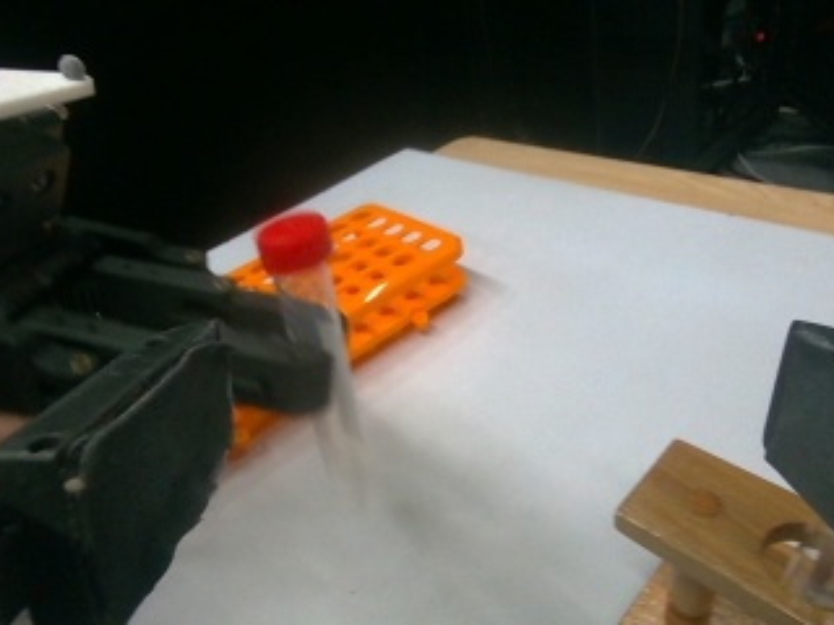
* **sensor-to-red cap distance:** 15.6 cm.
* **required jaw opening for the red cap:** 1.9 cm.
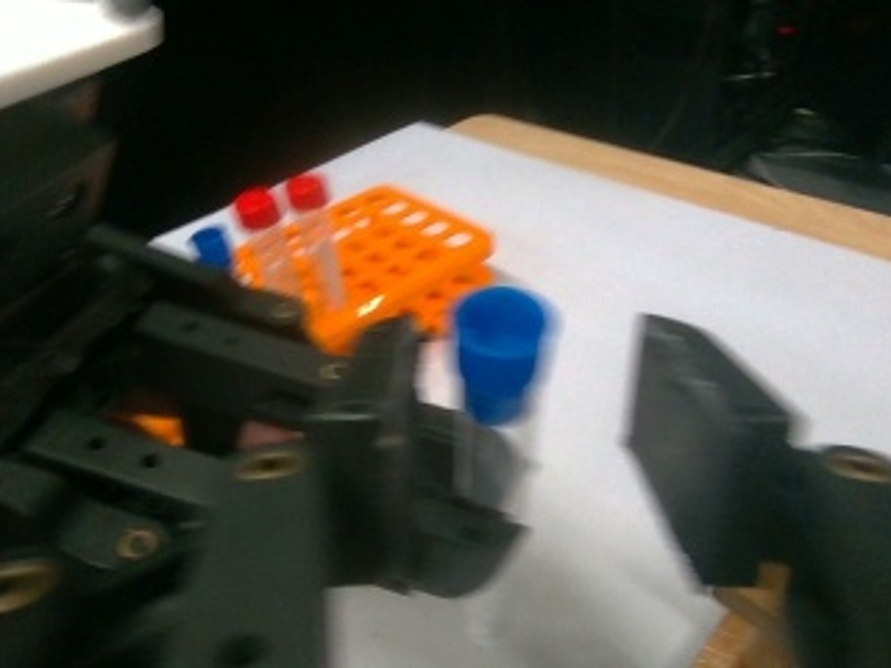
* **sensor-to-blue cap near (x=502, y=315) distance:** 9.9 cm.
* **required jaw opening for the blue cap near (x=502, y=315):** 1.3 cm.
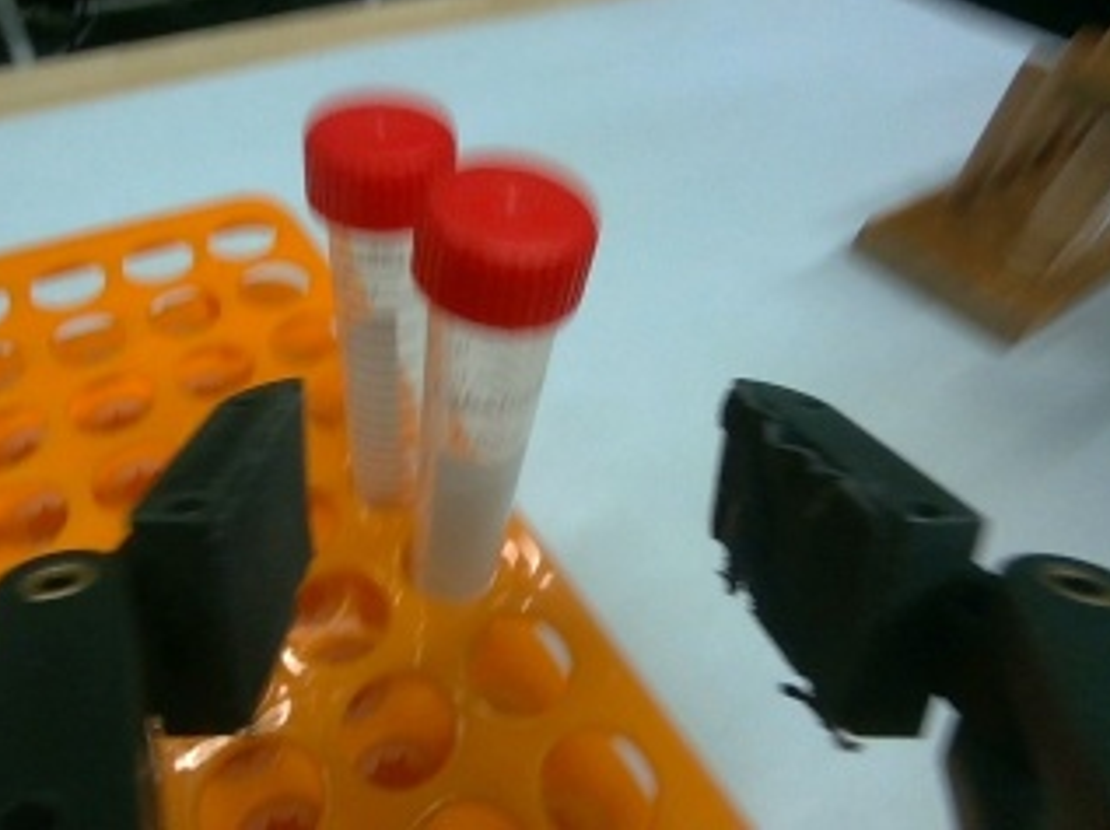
* **sensor-to-red cap near (x=509, y=225) distance:** 8.3 cm.
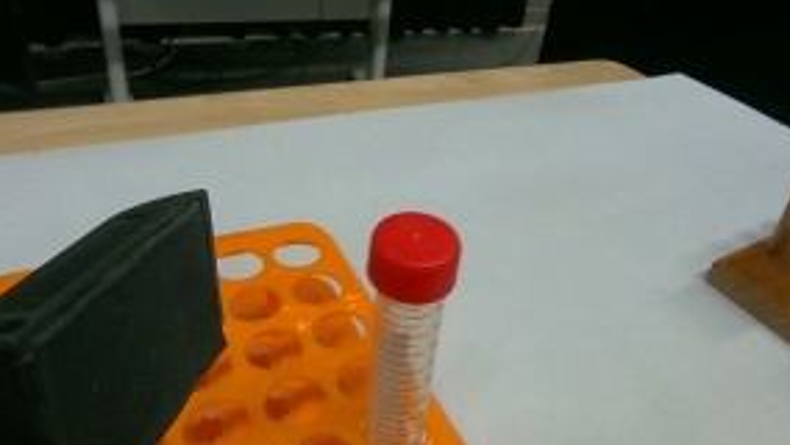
* **sensor-to-red cap distance:** 13.2 cm.
